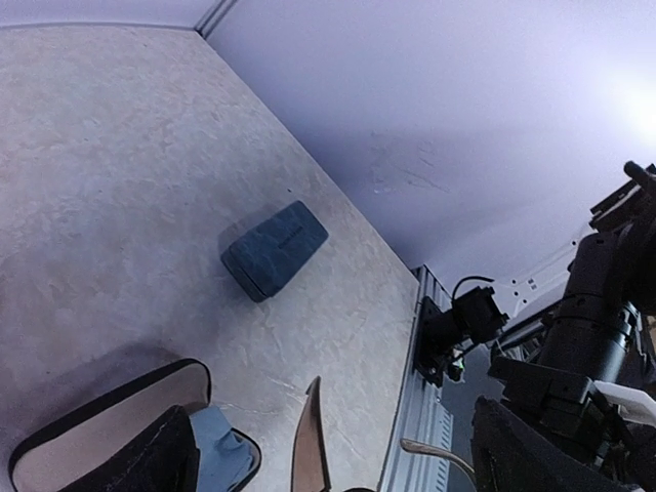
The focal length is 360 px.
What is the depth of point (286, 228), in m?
0.424
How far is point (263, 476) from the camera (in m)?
0.257
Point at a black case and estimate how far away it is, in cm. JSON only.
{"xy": [262, 260], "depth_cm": 36.0}
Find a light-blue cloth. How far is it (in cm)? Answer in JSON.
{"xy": [227, 460], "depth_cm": 22.0}
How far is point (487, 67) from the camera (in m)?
0.582
